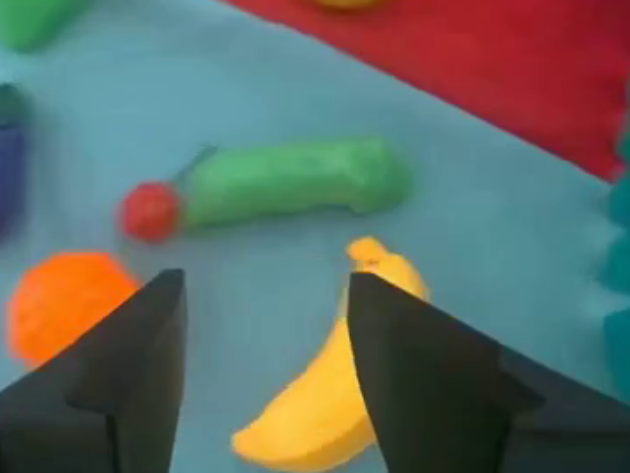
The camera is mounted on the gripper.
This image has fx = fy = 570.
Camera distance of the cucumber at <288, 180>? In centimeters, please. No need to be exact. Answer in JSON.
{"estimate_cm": 22}
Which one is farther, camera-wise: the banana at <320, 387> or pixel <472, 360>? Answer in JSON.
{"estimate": "banana at <320, 387>"}
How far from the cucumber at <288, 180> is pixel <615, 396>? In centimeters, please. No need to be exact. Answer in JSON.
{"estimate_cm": 14}
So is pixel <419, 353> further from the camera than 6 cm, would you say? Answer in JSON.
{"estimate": true}
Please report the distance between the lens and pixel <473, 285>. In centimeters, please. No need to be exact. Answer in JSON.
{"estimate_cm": 24}
